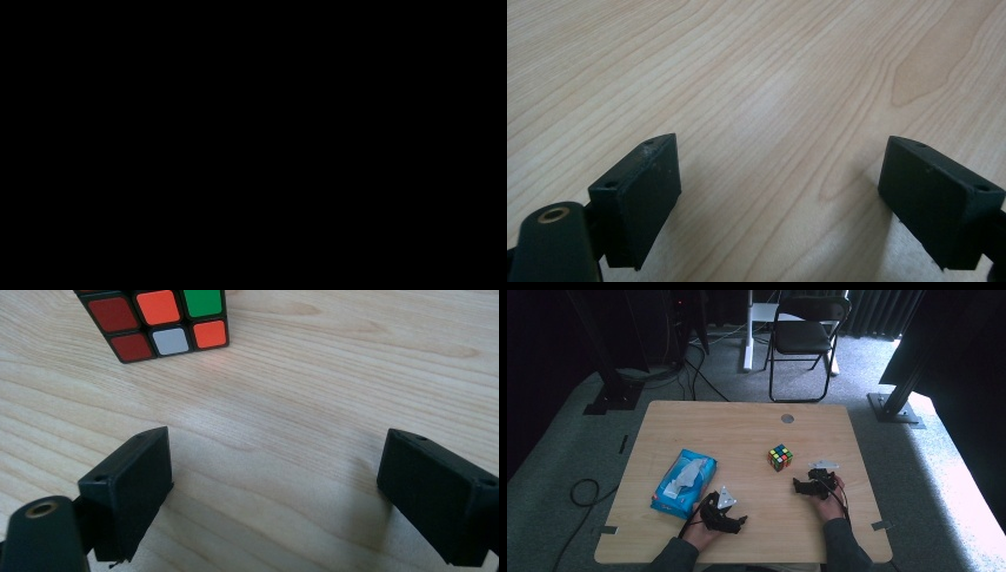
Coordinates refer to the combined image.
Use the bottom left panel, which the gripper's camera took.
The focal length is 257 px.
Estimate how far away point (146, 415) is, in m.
0.11
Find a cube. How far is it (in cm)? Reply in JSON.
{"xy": [159, 321], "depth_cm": 11.0}
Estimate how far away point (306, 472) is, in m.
0.10
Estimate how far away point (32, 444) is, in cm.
10.8
